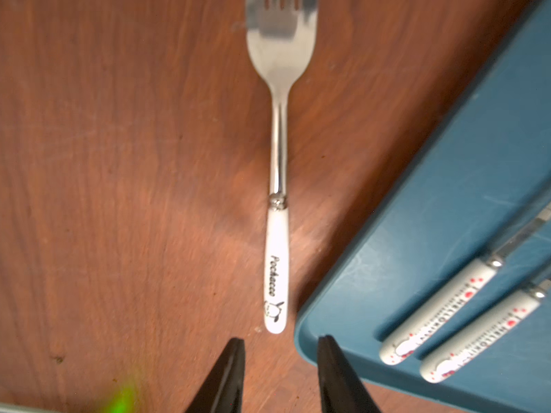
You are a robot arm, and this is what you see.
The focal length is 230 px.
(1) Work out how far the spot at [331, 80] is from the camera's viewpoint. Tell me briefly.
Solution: The camera is separated from the spot at [331, 80] by 3.3 inches.
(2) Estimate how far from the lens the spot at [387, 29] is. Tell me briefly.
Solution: From the lens, the spot at [387, 29] is about 3.0 inches away.
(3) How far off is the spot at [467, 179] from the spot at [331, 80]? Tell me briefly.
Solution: A string stretched from the spot at [331, 80] to the spot at [467, 179] would measure 2.8 inches.
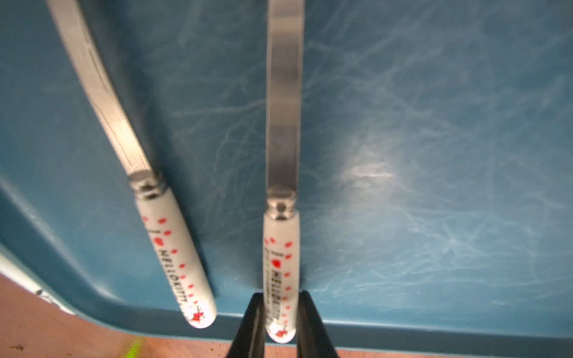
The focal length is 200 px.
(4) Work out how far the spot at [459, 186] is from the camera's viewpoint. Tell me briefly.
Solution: The camera is separated from the spot at [459, 186] by 2.5 inches.
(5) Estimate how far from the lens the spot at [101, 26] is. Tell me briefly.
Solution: From the lens, the spot at [101, 26] is about 1.7 inches away.
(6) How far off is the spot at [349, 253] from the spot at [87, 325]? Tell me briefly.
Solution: A string stretched from the spot at [87, 325] to the spot at [349, 253] would measure 8.3 inches.
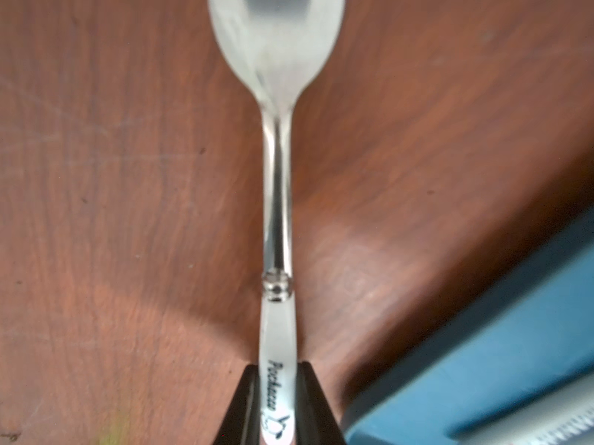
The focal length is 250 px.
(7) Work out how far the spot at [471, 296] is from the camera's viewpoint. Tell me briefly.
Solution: The camera is separated from the spot at [471, 296] by 3.3 inches.
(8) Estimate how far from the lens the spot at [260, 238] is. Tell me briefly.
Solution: From the lens, the spot at [260, 238] is about 2.8 inches away.
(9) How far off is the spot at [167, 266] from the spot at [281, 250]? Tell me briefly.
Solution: A string stretched from the spot at [281, 250] to the spot at [167, 266] would measure 1.4 inches.
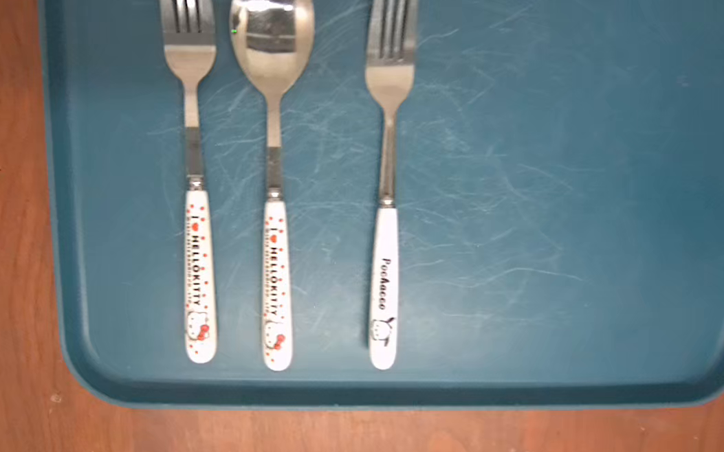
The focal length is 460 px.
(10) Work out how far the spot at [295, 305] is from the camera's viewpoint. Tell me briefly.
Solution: The camera is separated from the spot at [295, 305] by 9.4 inches.
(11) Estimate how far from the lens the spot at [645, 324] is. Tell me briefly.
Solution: From the lens, the spot at [645, 324] is about 11.3 inches away.
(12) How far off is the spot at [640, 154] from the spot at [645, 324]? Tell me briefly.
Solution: A string stretched from the spot at [645, 324] to the spot at [640, 154] would measure 3.6 inches.
